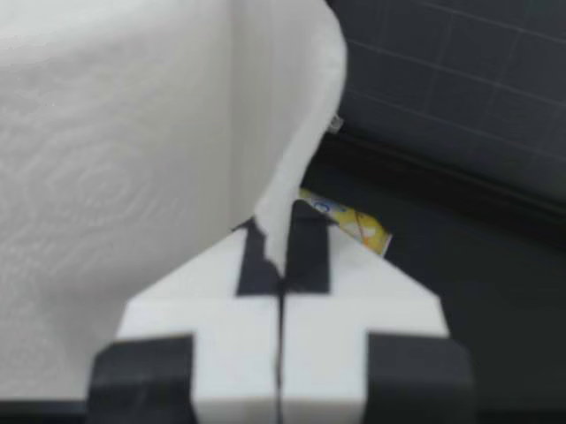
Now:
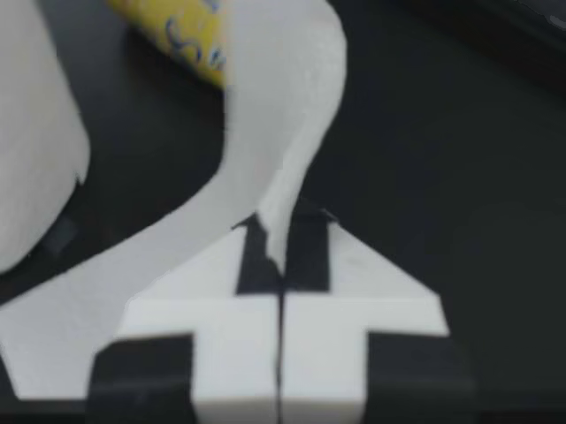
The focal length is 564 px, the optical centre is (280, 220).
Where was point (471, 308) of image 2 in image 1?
out of view
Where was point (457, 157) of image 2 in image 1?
[547, 322]
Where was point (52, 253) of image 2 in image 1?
out of view
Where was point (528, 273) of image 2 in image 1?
out of view
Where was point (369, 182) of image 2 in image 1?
[484, 356]
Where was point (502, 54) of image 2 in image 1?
[542, 228]
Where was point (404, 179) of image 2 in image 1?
[513, 349]
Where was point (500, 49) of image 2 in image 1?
[538, 224]
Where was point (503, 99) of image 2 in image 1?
[559, 265]
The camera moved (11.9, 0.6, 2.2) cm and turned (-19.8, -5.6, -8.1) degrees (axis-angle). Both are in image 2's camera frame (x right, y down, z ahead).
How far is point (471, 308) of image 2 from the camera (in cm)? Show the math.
In image 1: out of view, so can't triangulate
Depth by eye ~ 33.5 cm
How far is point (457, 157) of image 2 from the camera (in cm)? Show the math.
In image 1: (547, 322)
Lens distortion: small
Corrected for the turn = (547, 322) rotated by (19.8, 5.6, 8.1) degrees = (610, 168)
Disparity in x = 610 - 457 = 153 px
Pixels from centre = 610 - 280 = 330 px
Depth = (focal length * move right - pixels from centre * move ahead) / disparity = (564 * 11.9 - 330 * 2.2) / 153 = (6711.6 - 726) / 153 = 5985.6 / 153 = 39.1 cm
